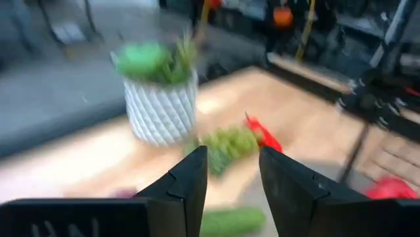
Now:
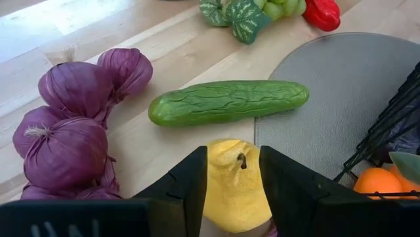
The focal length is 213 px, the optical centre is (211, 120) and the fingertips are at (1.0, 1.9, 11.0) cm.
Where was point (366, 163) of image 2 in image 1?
out of view
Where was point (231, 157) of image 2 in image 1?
out of view
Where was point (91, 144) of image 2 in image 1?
out of view
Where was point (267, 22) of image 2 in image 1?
[231, 161]
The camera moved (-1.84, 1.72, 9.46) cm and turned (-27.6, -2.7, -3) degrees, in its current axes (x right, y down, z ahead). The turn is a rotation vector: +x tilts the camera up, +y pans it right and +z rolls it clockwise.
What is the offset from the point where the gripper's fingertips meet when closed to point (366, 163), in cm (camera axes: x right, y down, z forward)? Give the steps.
Match in image 1: out of view, so can't triangulate
Depth ≈ 23.5 cm
Right of the camera ≈ 17.3 cm
Down from the camera ≈ 4.8 cm
Offset = (right, down, depth) − fingertips = (17.3, 4.8, 23.5) − (1.0, 1.9, 11.0) = (16.3, 2.9, 12.5) cm
Between the fingers? no
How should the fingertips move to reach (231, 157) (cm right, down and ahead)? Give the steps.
Match in image 1: out of view, so can't triangulate
Depth ≈ 13.2 cm
Right of the camera = (x − centre x) × depth ÷ focal length = (231 − 211) × 13.2 ÷ 213 = 1.2 cm
Down from the camera = (y − centre y) × depth ÷ focal length = (157 − 120) × 13.2 ÷ 213 = 2.3 cm
Offset = (right, down, depth) − fingertips = (1.2, 2.3, 13.2) − (1.0, 1.9, 11.0) = (0.2, 0.4, 2.2) cm
Between the fingers? no
